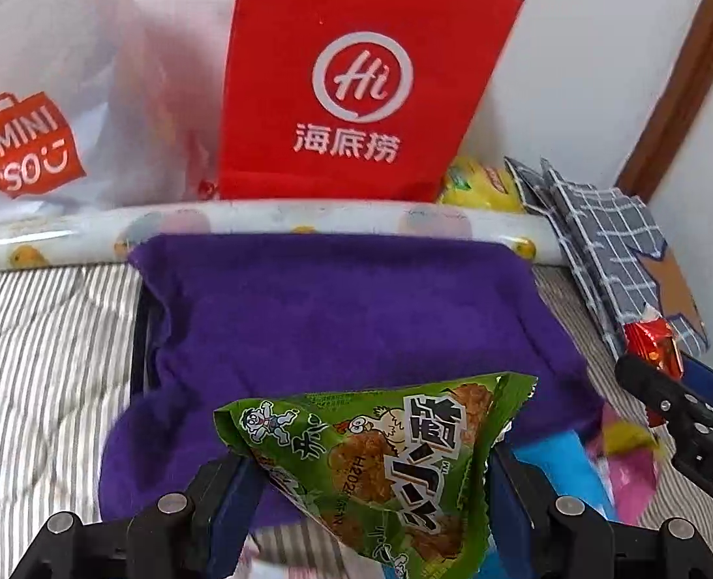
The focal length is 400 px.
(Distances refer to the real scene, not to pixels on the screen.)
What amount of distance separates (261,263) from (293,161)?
10.4 centimetres

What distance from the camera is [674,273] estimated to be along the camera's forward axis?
0.463 meters

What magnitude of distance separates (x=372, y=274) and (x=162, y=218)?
0.184 m

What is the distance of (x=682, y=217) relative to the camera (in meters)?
0.527

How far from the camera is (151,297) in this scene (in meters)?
0.251

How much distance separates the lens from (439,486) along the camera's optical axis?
87mm

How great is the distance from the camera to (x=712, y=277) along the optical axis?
470 millimetres

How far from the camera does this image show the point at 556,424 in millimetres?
258

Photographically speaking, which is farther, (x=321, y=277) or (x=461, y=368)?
(x=321, y=277)

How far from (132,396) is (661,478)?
1.403ft

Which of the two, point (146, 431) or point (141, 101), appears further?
point (141, 101)

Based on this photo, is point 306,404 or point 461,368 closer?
point 306,404

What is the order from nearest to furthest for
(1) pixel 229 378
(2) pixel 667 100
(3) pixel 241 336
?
(1) pixel 229 378
(3) pixel 241 336
(2) pixel 667 100

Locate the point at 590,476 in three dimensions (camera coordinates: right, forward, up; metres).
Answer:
(0.139, 0.189, -0.109)

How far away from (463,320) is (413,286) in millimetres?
53

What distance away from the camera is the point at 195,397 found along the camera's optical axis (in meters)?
0.228

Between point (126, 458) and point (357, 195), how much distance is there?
308 millimetres

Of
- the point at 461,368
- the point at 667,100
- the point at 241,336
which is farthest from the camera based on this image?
the point at 667,100

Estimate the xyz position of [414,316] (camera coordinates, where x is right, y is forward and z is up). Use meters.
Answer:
(0.048, 0.328, -0.022)

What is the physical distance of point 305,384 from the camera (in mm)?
260

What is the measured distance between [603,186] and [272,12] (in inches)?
25.80

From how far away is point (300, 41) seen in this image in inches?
10.74

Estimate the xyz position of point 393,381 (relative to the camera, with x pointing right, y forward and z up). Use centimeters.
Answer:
(2.6, 27.8, -6.5)
